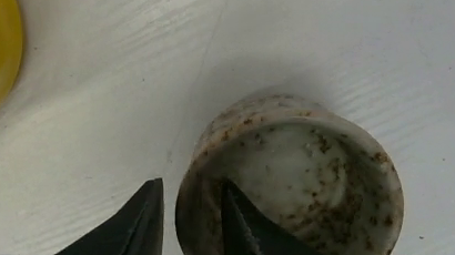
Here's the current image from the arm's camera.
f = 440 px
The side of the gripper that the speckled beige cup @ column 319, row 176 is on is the right.
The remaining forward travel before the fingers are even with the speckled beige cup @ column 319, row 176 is 1cm.
